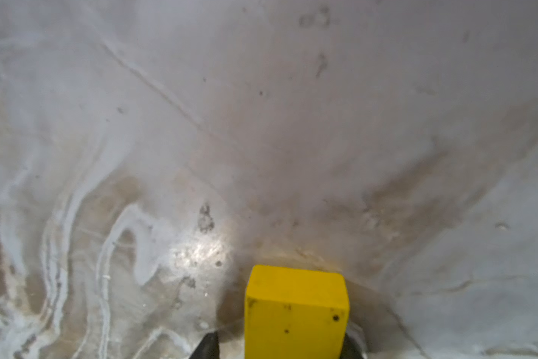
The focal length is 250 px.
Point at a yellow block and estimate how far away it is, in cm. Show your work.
Position in the image: (297, 302)
Opposite edges: (245, 348), (341, 348)
Size in the image = 341 − 245 = 96 px
Actual size ≈ 2.9 cm
Depth = focal length × actual size / size in the image = 250 × 2.9 / 96 = 7.6 cm
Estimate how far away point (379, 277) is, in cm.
8.4
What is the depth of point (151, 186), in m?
0.079
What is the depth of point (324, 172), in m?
0.073
